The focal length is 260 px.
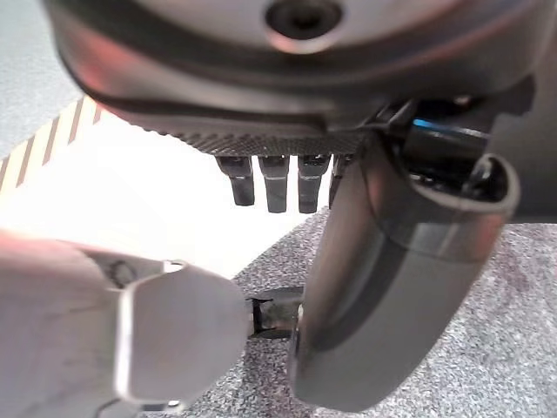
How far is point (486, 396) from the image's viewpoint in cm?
37.1

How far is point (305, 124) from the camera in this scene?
62 mm

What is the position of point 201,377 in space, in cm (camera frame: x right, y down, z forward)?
(-4.1, 7.2, 12.2)

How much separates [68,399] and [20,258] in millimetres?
43

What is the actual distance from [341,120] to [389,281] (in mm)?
39

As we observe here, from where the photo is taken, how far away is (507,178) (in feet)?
0.203

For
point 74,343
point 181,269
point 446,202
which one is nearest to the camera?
point 446,202

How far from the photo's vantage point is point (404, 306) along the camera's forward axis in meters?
0.064

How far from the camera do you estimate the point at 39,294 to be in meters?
0.071

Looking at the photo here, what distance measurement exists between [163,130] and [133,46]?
0.079ft

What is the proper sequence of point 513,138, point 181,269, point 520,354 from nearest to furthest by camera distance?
point 181,269
point 513,138
point 520,354

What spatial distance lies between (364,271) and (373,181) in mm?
21

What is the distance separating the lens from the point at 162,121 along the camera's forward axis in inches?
2.57

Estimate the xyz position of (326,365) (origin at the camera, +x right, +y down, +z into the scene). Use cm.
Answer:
(1.1, 4.4, 8.1)

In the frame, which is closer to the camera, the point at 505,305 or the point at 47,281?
the point at 47,281

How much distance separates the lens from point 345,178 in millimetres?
71

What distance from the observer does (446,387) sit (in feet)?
1.230

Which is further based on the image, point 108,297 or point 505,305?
point 505,305

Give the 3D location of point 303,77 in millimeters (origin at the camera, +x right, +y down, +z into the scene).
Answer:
(2, -28, 52)

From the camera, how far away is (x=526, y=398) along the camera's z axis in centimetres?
37.0

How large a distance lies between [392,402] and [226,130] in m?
0.440

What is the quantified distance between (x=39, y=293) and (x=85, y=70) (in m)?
0.059

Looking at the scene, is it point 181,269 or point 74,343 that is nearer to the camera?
point 74,343
